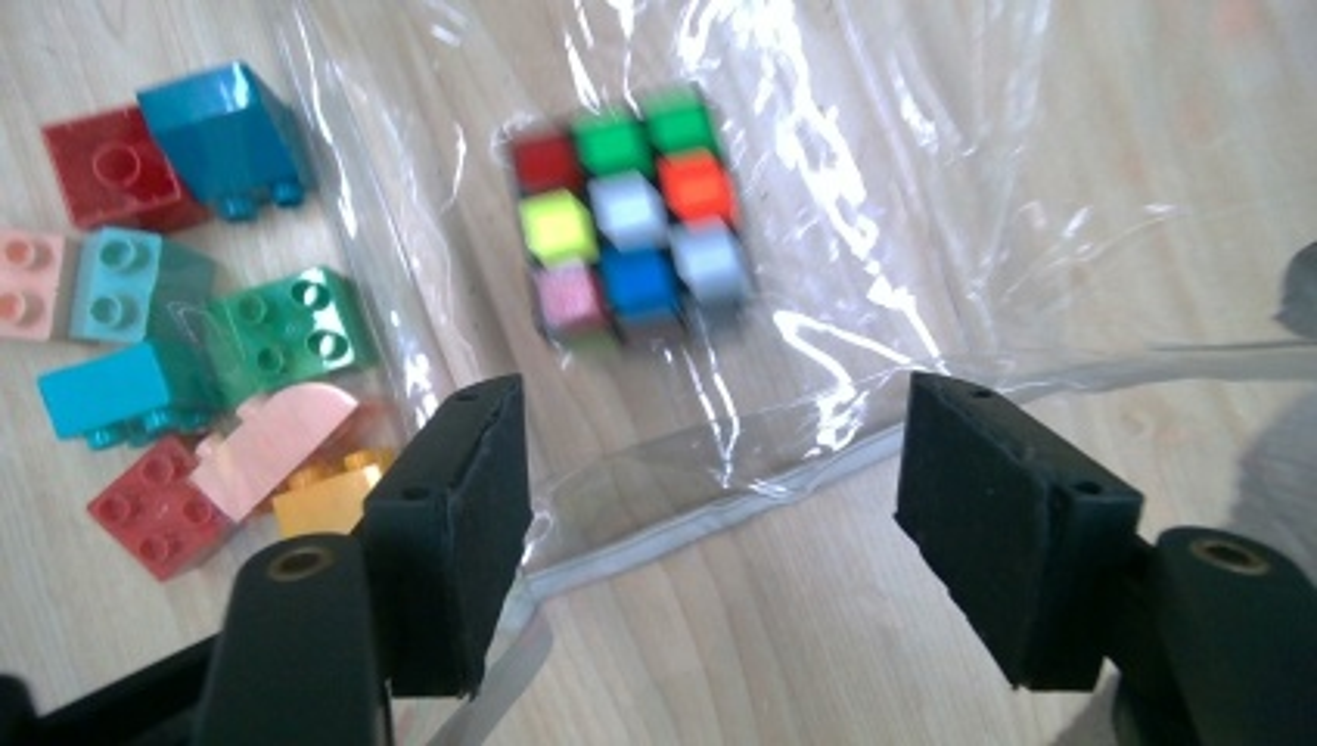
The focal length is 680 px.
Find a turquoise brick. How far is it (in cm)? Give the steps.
Location: (144, 278)
Edge pixels: (132, 339), (153, 236)
Size in the image = √((153 − 132)² + (339 − 236)²) = 105 px
True size ≈ 3.0 cm
Distance from the camera = focal length × true size / size in the image = 680 × 3.0 / 105 = 19.4 cm
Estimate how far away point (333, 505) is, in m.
0.189
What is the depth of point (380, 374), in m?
0.224
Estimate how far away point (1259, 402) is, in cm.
26.0
